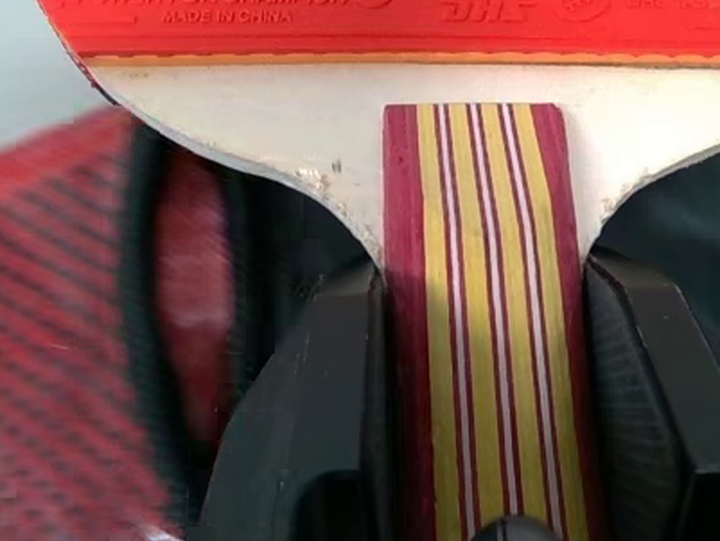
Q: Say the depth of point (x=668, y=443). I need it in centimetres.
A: Looks like 6.1 cm.
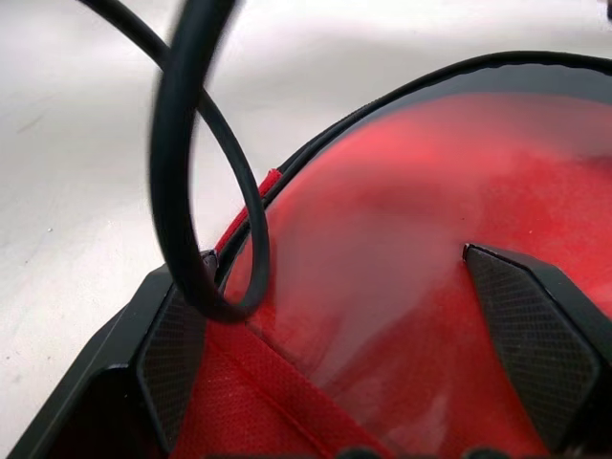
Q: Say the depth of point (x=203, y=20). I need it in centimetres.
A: Looks like 4.4 cm.
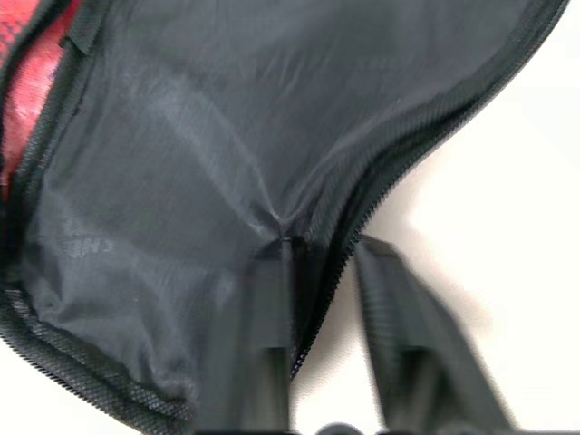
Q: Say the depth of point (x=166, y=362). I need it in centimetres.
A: Looks like 10.5 cm.
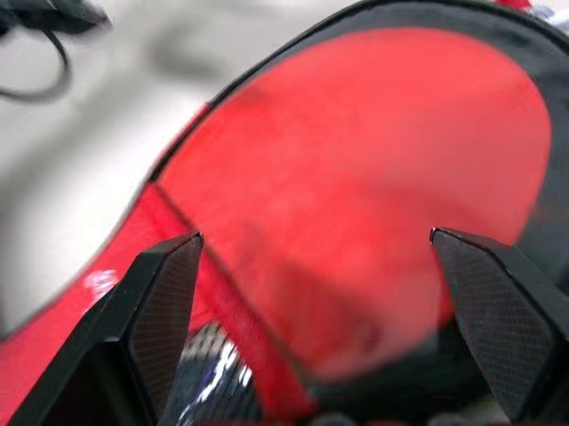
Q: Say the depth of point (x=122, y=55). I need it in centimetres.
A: Looks like 31.5 cm.
